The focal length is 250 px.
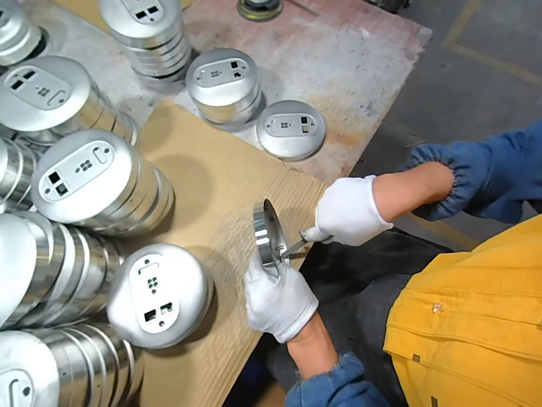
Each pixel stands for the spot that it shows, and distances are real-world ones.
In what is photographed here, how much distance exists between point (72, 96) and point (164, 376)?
0.436m

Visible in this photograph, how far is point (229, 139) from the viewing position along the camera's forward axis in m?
0.502

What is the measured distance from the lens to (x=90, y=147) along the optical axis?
0.335 metres

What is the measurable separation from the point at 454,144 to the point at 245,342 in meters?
0.399

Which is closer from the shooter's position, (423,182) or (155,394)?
(423,182)

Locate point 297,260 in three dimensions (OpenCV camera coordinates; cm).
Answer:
(4.5, 9.7, 42.2)

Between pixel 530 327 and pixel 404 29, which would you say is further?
pixel 404 29

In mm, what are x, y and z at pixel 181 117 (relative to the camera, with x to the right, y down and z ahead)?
(-188, -181, 515)

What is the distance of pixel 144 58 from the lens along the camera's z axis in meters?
0.487

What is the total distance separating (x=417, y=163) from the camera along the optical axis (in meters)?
0.328

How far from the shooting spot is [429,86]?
1.451 meters

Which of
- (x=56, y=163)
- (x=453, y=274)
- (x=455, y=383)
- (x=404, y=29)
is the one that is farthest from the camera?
(x=404, y=29)

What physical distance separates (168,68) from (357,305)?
1.964 ft

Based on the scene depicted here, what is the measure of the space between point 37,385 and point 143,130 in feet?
1.400

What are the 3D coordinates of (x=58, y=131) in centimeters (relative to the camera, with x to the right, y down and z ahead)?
(-32.0, -10.8, 37.0)

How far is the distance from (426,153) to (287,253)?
24.7 centimetres

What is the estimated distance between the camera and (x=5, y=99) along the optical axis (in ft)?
1.143

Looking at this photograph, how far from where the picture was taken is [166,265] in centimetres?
35.8

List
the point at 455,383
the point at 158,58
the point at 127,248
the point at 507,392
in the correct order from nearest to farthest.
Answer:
the point at 507,392 → the point at 455,383 → the point at 127,248 → the point at 158,58

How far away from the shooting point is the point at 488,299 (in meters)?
0.216

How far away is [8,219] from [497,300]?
515 mm

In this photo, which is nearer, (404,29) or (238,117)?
(238,117)

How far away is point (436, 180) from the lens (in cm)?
28.1
